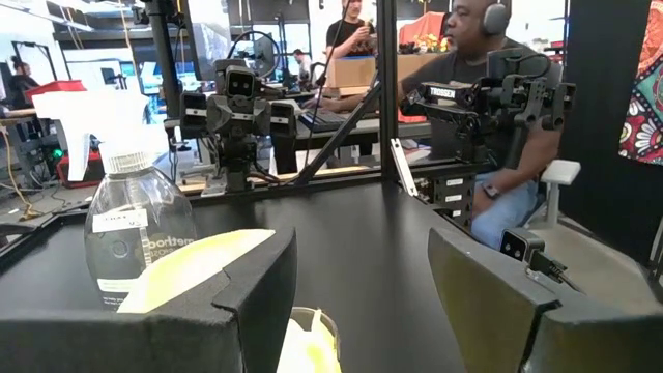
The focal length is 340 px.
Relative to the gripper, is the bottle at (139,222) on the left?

Yes.

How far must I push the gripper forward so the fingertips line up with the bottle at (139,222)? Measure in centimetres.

Roughly 12 centimetres ahead of the tips.

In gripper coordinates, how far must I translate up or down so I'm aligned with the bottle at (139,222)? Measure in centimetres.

Shift 5 centimetres down.

